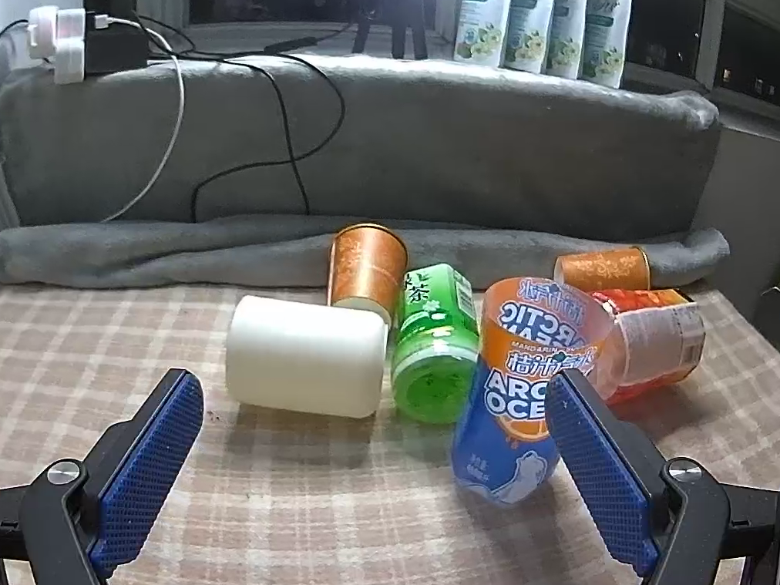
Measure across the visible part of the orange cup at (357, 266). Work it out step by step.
True size ~ 6.1 cm
Edges: (330, 259), (402, 279)
Apparent size = sqrt((402 - 330)**2 + (279 - 259)**2) = 75 px
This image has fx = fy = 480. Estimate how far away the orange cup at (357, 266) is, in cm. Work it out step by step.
Distance from the camera = focal length * true size / apparent size = 480 * 6.1 / 75 = 39.0 cm
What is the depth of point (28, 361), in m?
0.31
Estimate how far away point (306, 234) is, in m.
0.45
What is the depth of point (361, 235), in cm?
40.1
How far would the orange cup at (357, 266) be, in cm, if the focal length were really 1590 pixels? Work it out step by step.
Distance from the camera = focal length * true size / apparent size = 1590 * 6.1 / 75 = 129.3 cm
